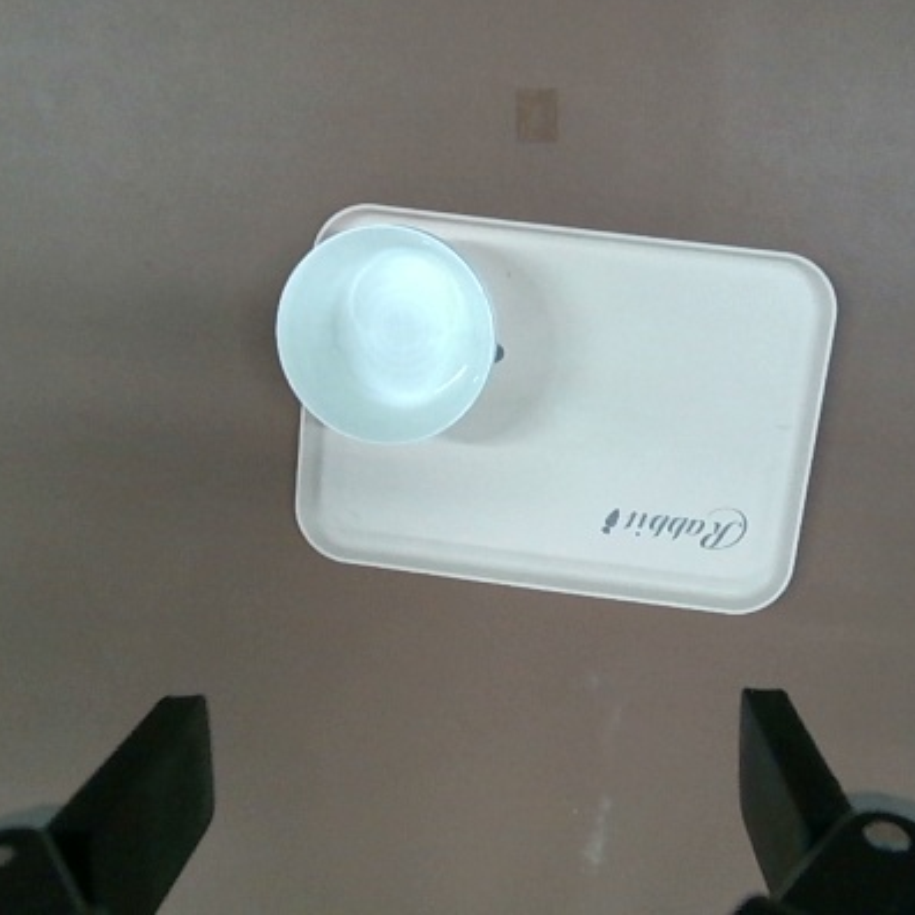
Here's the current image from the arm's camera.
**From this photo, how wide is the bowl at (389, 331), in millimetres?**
Around 118 mm.

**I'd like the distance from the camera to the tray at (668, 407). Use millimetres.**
Around 536 mm.

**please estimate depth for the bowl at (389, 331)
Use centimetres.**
Around 52.5 cm.

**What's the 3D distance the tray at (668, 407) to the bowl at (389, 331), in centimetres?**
Around 17.2 cm.

